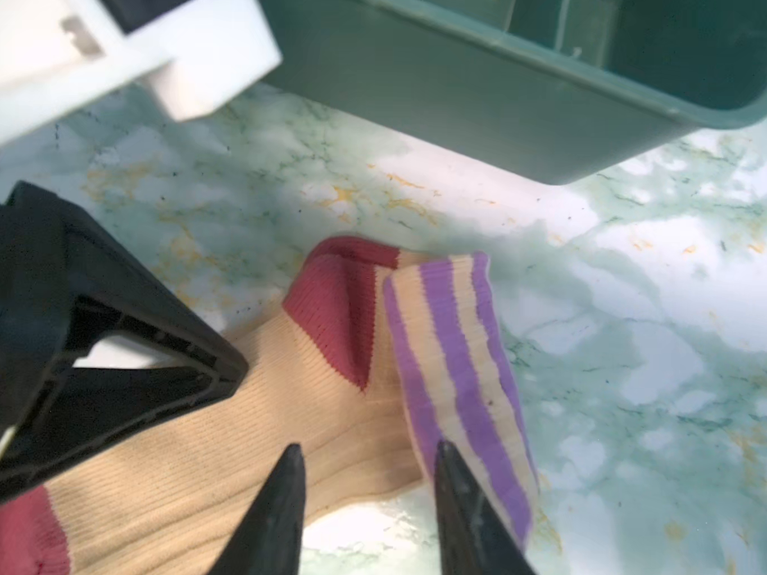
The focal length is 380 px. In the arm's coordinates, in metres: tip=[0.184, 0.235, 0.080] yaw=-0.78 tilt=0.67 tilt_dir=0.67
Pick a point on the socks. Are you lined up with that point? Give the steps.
Socks: at (178, 457)
Going straight down, the gripper lands at: (349, 411)
Offset right in the picture ≈ -0.068 m
Offset up in the picture ≈ -0.015 m
Picture right, in the arm's axes = (cos(yaw), sin(yaw)) = (cos(-0.78), sin(-0.78)) = (0.711, -0.703)
Picture up, in the arm's axes = (-sin(yaw), cos(yaw)) = (0.703, 0.711)
Move = offset right · picture right + offset up · picture up = -0.068 · (0.711, -0.703) + (-0.015) · (0.703, 0.711) = (-0.059, 0.037) m
Target = tip + move = (0.184, 0.235) + (-0.059, 0.037) = (0.125, 0.272) m
Distance to move = √((-0.059)² + 0.037²) = 0.070 m
Lined up (within 0.02 m)? 0.070 ≥ 0.02, so no
